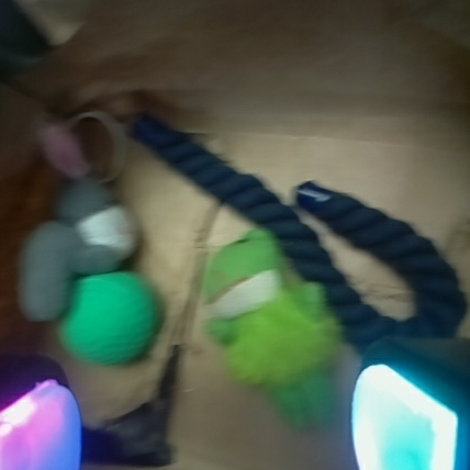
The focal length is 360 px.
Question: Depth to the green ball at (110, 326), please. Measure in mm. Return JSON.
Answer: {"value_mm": 144}

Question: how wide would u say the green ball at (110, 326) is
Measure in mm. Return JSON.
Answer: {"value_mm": 37}

